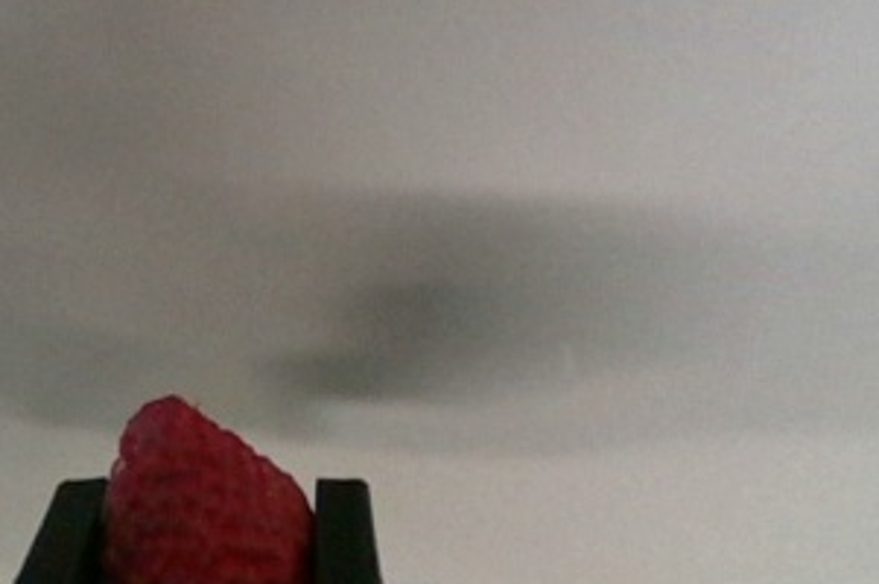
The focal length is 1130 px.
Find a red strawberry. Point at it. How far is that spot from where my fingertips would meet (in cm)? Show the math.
Where the fingertips would meet: at (213, 541), depth ≈ 16.4 cm
Red strawberry: at (205, 521), depth ≈ 13.3 cm
Forward = object depth - fingertip depth = 13.3 - 16.4 = -3.1 cm
Right of the fingertips ≈ 0.1 cm
Down from the fingertips ≈ -1.4 cm
Straight-line distance = √(forward² + right² + down²) = √((-3.1)² + 0.1² + (-1.4)²) = 3.4 cm
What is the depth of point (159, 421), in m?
0.14
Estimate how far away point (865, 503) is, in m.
0.19
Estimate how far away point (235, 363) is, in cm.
18.2
